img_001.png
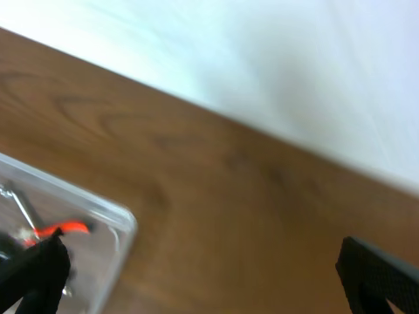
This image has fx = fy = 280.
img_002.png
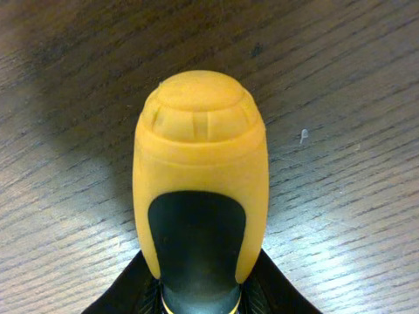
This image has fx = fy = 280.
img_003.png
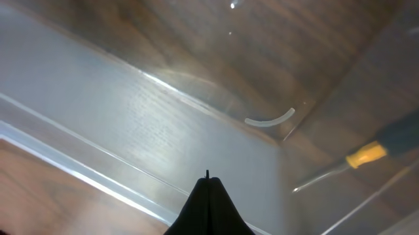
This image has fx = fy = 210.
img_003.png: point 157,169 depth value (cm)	21.4
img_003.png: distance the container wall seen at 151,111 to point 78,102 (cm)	7.4
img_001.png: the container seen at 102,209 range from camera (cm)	45.4
